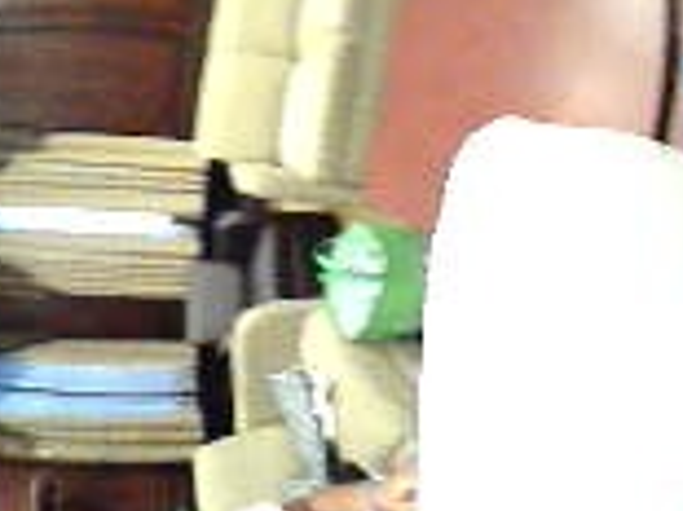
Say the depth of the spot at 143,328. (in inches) 137.0 in
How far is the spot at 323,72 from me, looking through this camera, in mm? 1119 mm
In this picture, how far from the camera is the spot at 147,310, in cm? 342.6 cm
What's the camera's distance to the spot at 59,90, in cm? 229.0 cm
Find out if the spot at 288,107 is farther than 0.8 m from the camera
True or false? True
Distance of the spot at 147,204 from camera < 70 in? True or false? False
